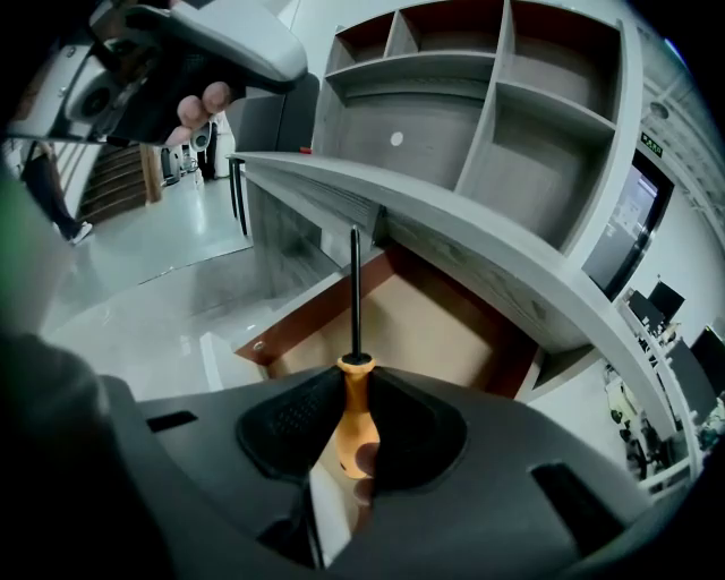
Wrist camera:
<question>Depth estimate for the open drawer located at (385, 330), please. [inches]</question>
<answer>7.5 in</answer>
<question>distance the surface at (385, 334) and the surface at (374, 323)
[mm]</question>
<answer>19 mm</answer>
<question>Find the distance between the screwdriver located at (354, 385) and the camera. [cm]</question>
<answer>9.7 cm</answer>
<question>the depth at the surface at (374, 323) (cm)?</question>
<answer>19.5 cm</answer>
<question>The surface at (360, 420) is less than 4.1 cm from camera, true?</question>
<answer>No</answer>
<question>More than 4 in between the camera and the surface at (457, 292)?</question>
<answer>Yes</answer>
